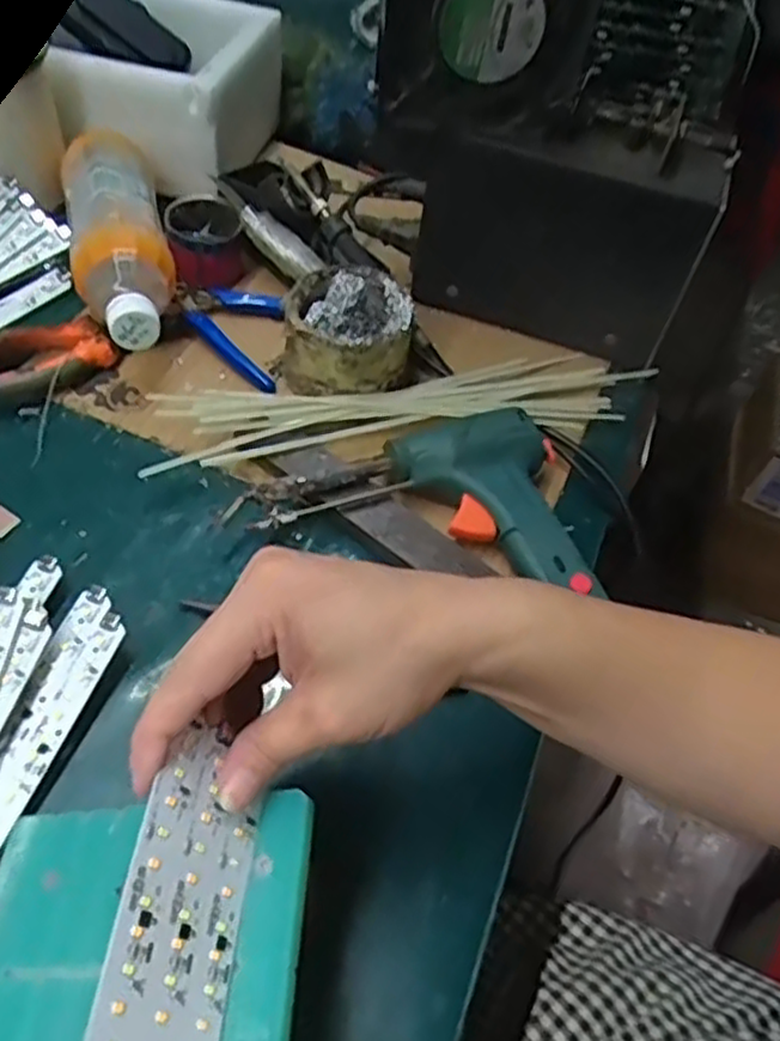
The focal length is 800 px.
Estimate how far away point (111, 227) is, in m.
0.516
